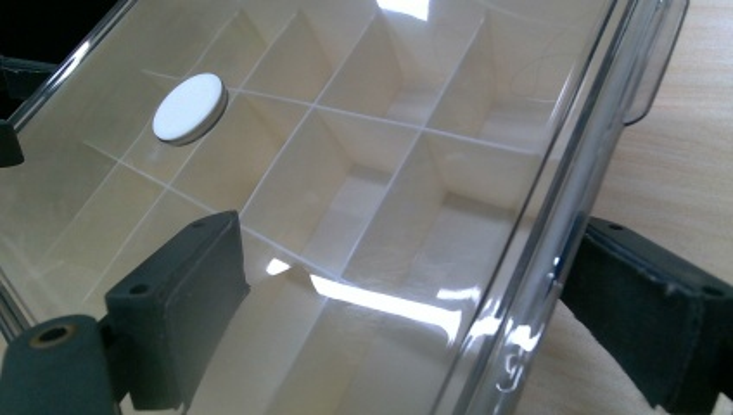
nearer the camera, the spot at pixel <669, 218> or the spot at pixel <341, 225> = the spot at pixel <669, 218>
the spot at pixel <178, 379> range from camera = 0.07 m
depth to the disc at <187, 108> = 0.15 m
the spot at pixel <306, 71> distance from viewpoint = 0.22 m
